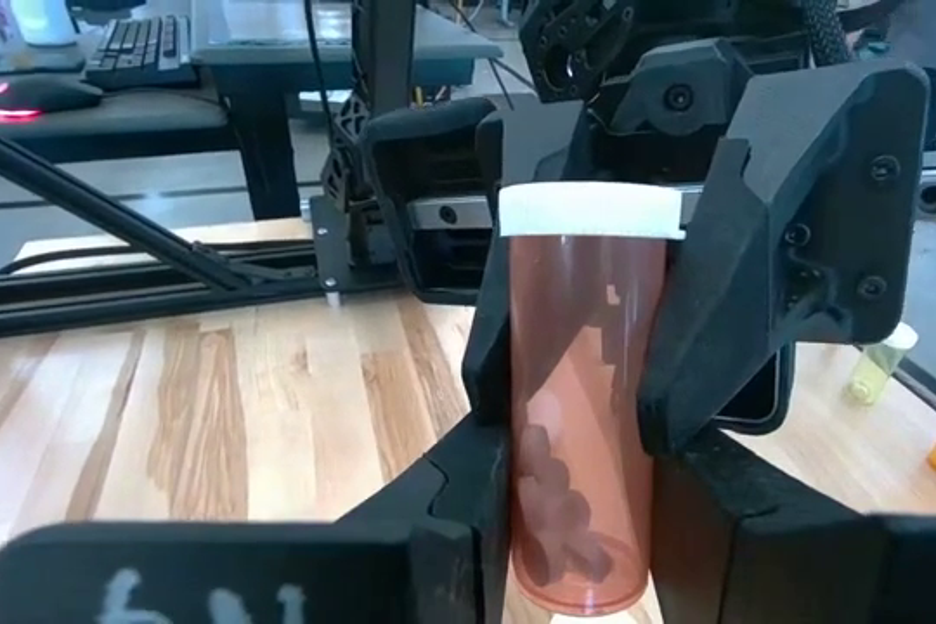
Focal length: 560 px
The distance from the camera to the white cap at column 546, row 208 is 3 inches.
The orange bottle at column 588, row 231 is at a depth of 3 inches.
